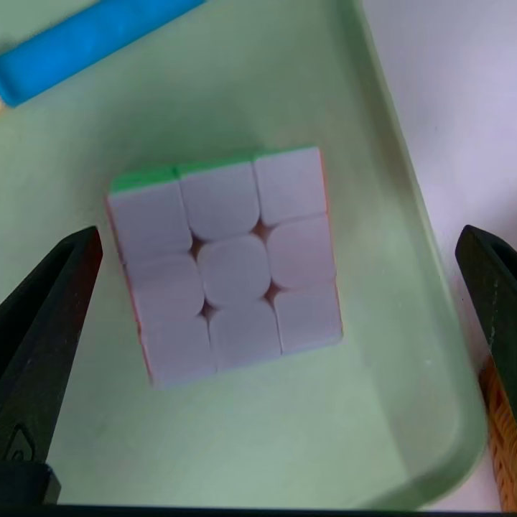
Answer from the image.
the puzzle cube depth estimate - 12.0 cm.
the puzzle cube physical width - 5.4 cm.
